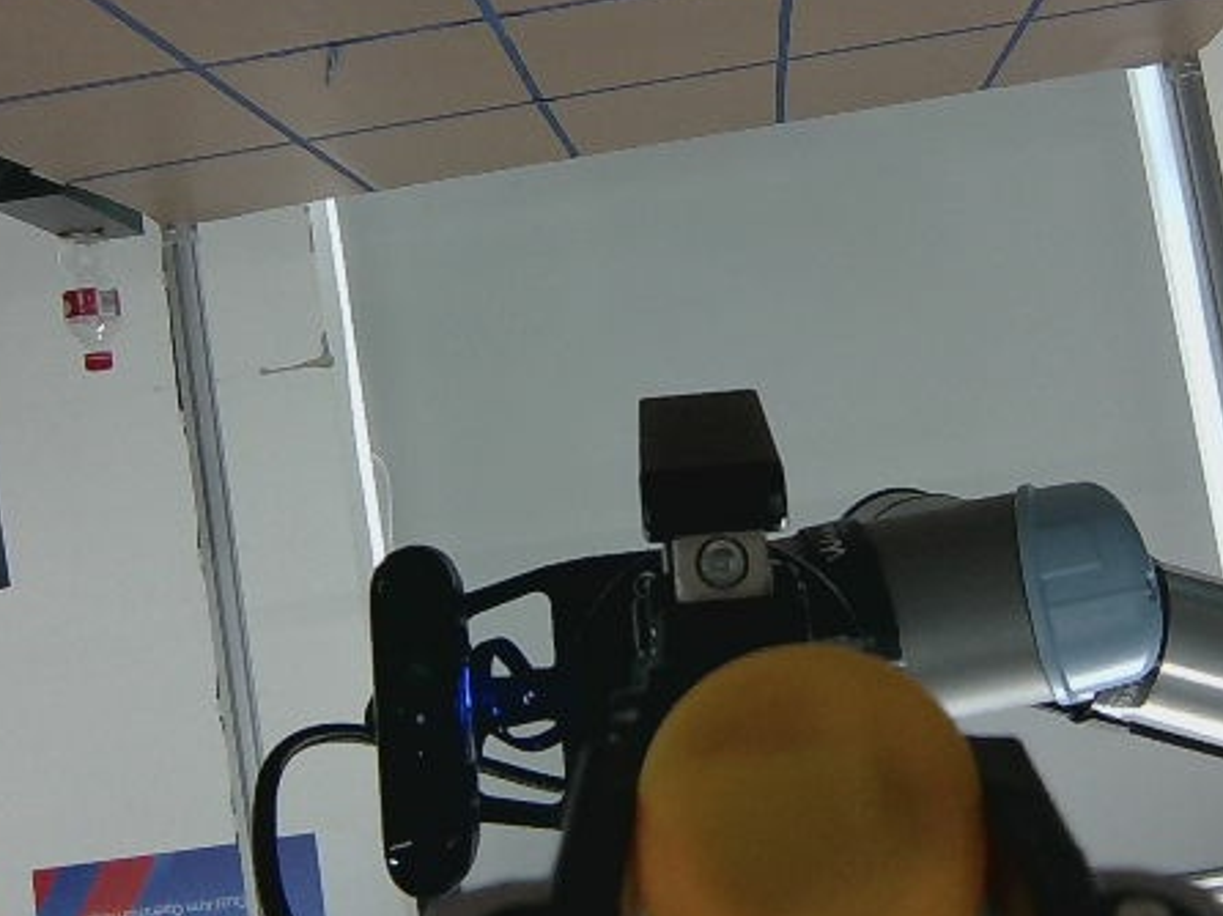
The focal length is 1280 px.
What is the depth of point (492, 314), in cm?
264.5
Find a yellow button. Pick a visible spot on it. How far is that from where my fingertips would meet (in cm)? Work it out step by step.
Where the fingertips would meet: at (801, 815), depth ~ 16.0 cm
Yellow button: at (807, 821), depth ~ 13.3 cm
Ahead = object depth - fingertip depth = 13.3 - 16.0 = -2.7 cm
Right of the fingertips ~ -0.1 cm
Down from the fingertips ~ -0.9 cm
Distance = sqrt(ahead**2 + right**2 + down**2) = sqrt((-2.7)**2 + (-0.1)**2 + (-0.9)**2) = 2.8 cm
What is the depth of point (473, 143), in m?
1.349
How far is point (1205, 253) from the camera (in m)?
1.449
